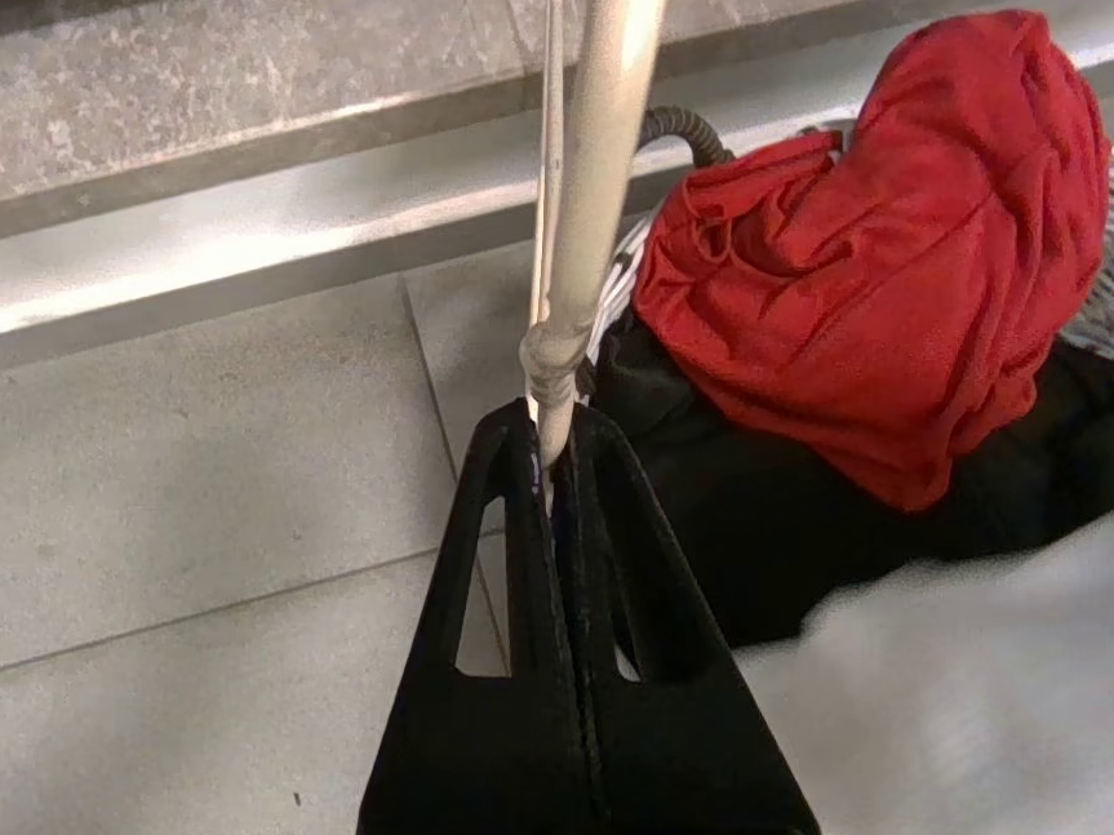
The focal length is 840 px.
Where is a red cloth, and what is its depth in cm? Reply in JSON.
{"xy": [866, 280], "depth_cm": 34.9}
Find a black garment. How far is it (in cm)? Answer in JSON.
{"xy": [786, 534], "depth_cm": 37.9}
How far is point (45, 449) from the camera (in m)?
0.704
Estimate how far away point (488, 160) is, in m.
0.606
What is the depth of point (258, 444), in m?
0.707
